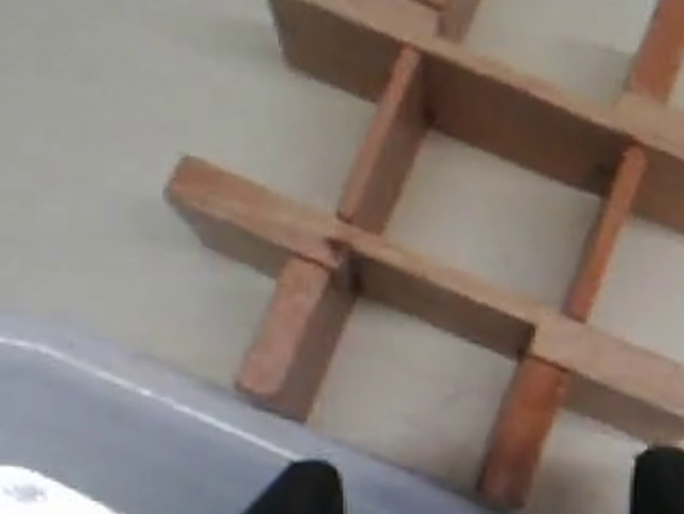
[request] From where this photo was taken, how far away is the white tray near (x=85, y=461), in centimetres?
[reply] 15.5
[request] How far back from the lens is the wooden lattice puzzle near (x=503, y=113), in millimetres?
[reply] 143
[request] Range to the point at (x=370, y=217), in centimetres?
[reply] 14.2
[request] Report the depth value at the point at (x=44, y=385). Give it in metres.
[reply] 0.155
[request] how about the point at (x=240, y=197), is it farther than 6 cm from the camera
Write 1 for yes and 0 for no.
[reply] 1
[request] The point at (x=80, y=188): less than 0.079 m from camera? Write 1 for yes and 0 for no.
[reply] 0
